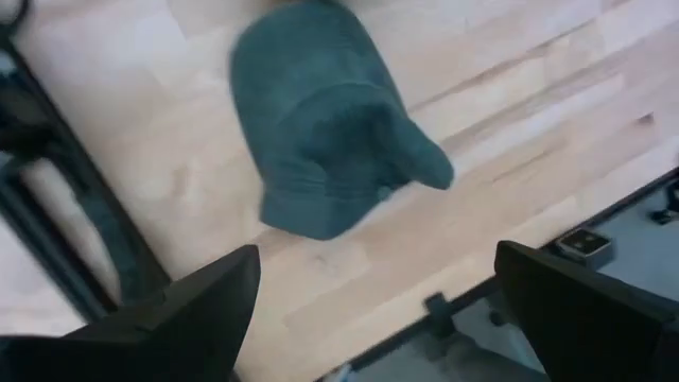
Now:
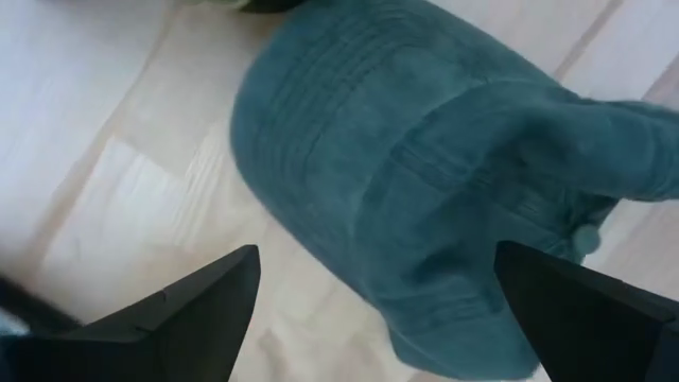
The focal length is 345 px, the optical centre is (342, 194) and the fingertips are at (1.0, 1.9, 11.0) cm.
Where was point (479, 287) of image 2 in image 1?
[327, 178]
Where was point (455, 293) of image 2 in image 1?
[315, 176]
